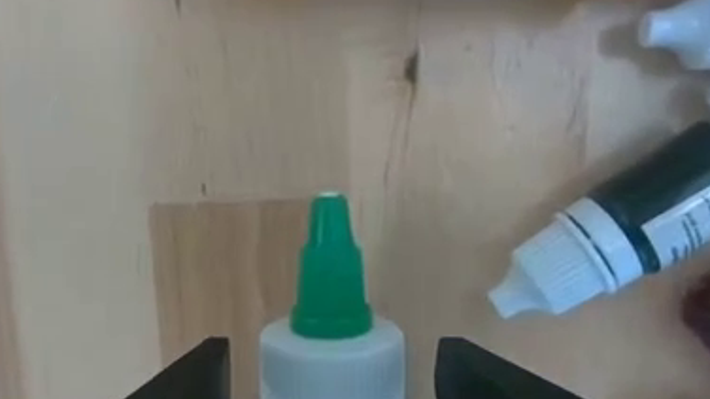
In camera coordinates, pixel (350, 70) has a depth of 13 centimeters.
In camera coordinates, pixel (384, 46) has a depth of 13 centimeters.
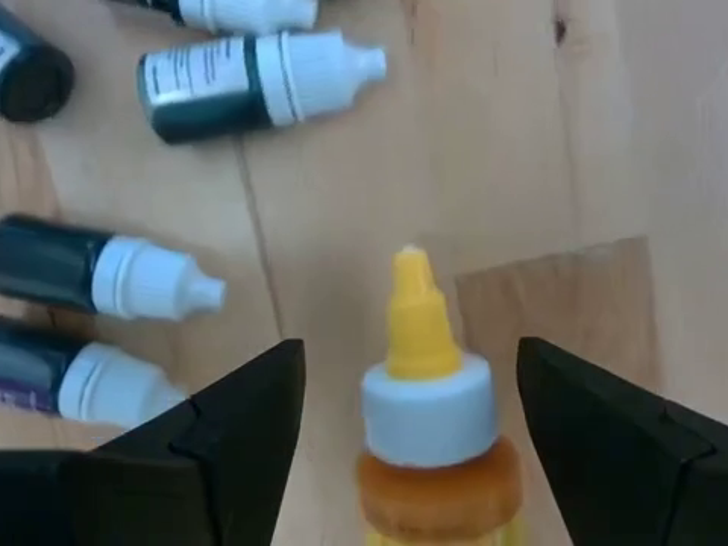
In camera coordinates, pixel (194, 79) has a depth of 9 centimeters.
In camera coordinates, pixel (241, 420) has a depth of 7 centimeters.
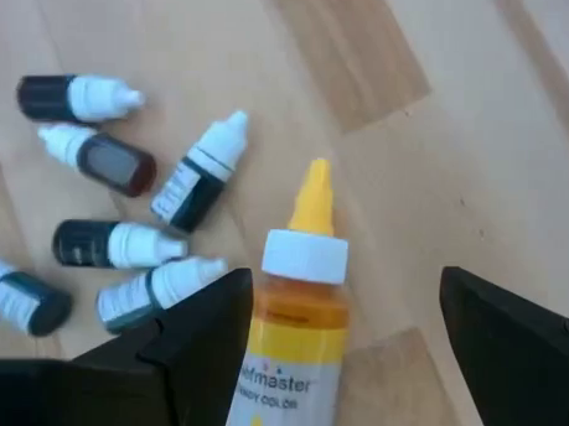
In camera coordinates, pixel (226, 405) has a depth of 9 centimeters.
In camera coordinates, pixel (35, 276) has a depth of 18 centimeters.
